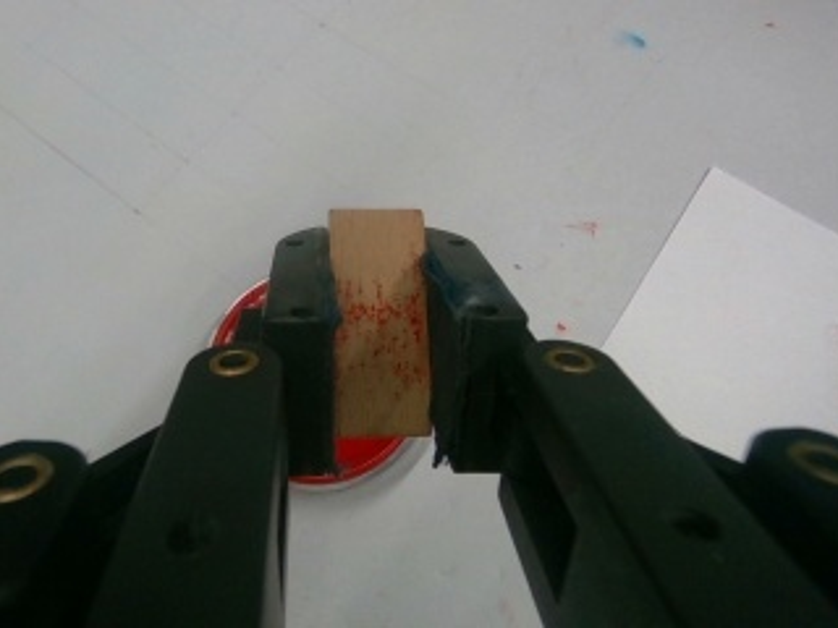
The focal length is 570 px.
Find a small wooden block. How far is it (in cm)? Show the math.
Position in the image: (375, 236)
Edge pixels: (376, 211), (384, 436)
Size in the image = √((384 − 376)² + (436 − 211)²) = 225 px
Actual size ≈ 4.2 cm
Distance = focal length × actual size ÷ size in the image = 570 × 4.2 ÷ 225 = 10.6 cm
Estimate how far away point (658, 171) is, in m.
0.226
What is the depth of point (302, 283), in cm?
9.3
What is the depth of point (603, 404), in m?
0.070
